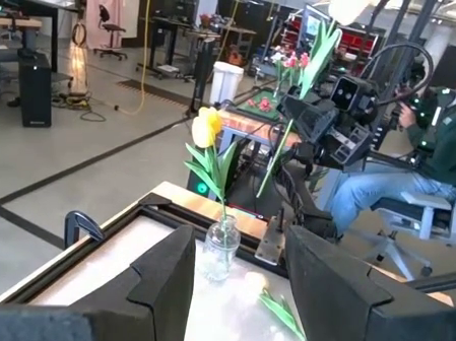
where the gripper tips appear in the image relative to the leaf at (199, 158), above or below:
Below
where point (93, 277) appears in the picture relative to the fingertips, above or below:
Below
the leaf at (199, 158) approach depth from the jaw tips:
437 millimetres
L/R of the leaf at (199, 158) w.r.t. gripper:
Left
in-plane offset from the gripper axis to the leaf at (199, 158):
37 millimetres left and 91 millimetres down
